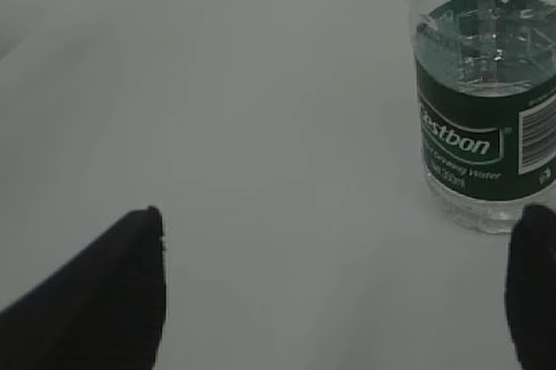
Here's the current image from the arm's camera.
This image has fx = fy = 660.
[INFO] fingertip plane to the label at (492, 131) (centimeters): 10.6
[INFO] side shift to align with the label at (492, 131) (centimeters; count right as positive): 6.0
